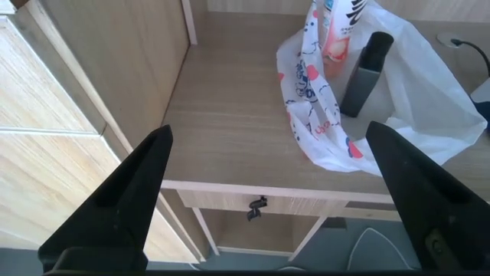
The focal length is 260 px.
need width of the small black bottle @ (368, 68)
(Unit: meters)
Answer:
roughly 0.037 meters
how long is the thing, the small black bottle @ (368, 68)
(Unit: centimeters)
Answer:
roughly 13.1 centimeters
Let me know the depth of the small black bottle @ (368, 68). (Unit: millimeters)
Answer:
roughly 354 millimeters
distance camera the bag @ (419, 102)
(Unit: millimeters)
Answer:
roughly 406 millimeters
